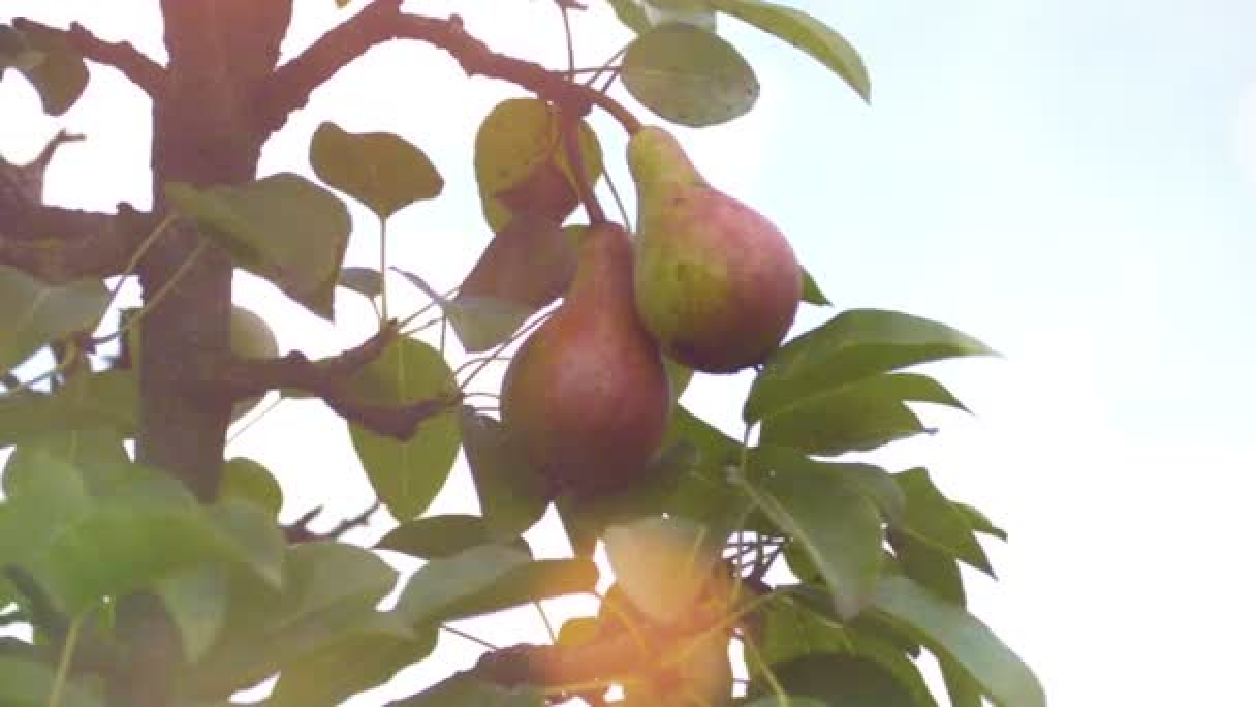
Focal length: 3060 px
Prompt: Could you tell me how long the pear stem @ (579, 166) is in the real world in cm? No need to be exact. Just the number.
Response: 5

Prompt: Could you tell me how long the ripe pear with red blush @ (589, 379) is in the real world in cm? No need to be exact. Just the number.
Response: 10

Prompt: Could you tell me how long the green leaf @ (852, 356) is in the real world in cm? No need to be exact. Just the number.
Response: 9

